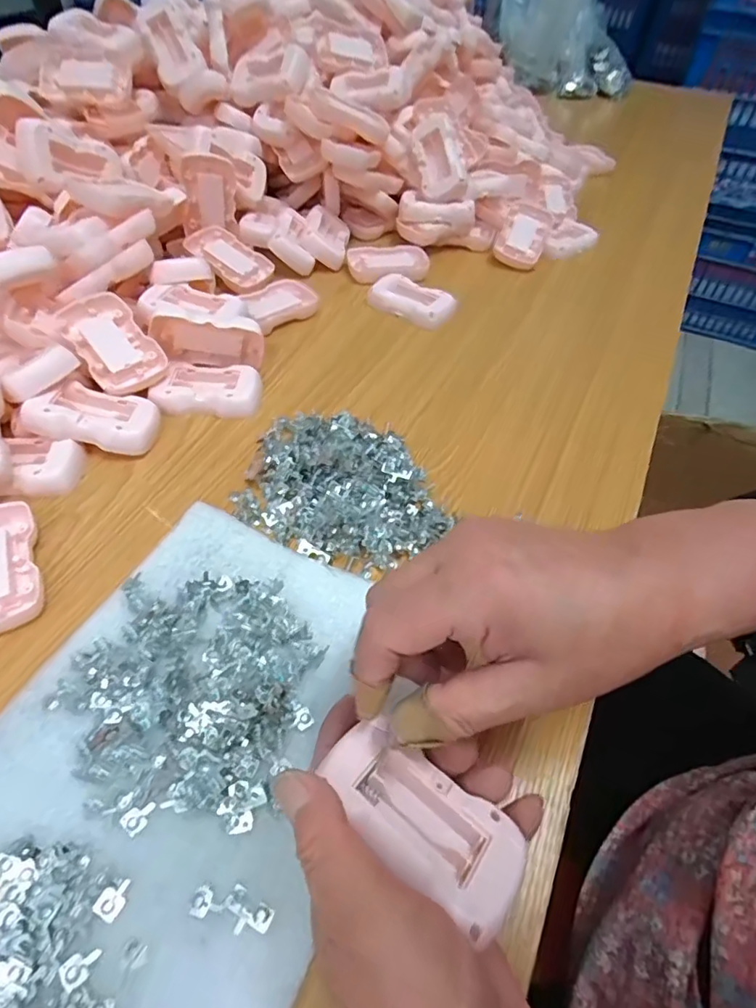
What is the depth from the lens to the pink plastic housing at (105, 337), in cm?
42.0
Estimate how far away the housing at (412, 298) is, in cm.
53.2
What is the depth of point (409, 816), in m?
0.200
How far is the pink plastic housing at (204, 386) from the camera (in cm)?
43.3
